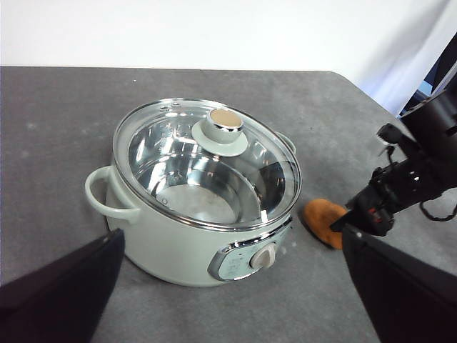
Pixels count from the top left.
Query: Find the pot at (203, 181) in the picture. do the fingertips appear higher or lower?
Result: lower
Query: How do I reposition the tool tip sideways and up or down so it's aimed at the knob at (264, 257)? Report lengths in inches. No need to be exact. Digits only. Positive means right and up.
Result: (1, -6)
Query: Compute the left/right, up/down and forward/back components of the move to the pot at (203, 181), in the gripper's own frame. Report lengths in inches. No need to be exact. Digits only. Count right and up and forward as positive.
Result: (-2, -5, 15)
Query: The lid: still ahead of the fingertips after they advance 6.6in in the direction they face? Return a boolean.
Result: true
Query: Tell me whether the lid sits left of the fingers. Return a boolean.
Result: true
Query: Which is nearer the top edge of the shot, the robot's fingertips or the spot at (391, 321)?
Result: the robot's fingertips
